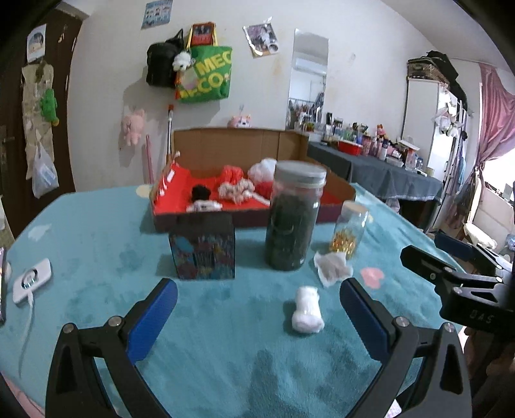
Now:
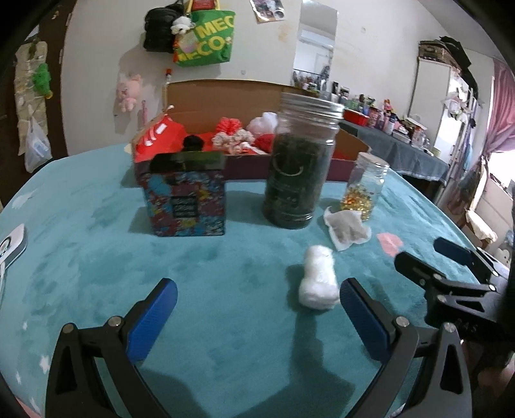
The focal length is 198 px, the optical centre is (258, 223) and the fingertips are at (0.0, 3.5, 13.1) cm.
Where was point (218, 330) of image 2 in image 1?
[231, 351]
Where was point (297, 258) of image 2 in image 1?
[291, 295]
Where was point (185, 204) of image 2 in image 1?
[204, 257]
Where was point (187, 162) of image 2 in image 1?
[205, 227]
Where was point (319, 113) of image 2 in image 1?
[305, 183]
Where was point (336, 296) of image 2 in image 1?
[318, 323]
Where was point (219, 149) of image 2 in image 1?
[224, 198]
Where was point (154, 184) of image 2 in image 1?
[180, 243]
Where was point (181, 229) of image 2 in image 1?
[200, 275]
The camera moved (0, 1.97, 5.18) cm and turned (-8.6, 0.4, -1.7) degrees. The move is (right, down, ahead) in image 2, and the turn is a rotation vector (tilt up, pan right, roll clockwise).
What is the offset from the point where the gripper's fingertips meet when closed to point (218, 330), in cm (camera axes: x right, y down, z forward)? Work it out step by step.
Match in image 1: (231, 351)
Lens distortion: too large to triangulate
Depth ≈ 11.1 cm
Right of the camera ≈ -2.6 cm
Down from the camera ≈ 6.9 cm
From the fingertips = (right, down, depth) - fingertips = (-2.6, 6.9, 11.1) - (0.0, 3.5, 13.1) = (-2.6, 3.4, -2.0) cm
Would closing now pinch that exact spot? no
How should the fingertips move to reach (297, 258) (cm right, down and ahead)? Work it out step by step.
Match in image 1: (291, 295)
Lens distortion: too large to triangulate
Depth ≈ 16.8 cm
Right of the camera ≈ 3.4 cm
Down from the camera ≈ 3.1 cm
From the fingertips = (right, down, depth) - fingertips = (3.4, 3.1, 16.8) - (0.0, 3.5, 13.1) = (3.4, -0.4, 3.7) cm
Would closing now pinch that exact spot? no
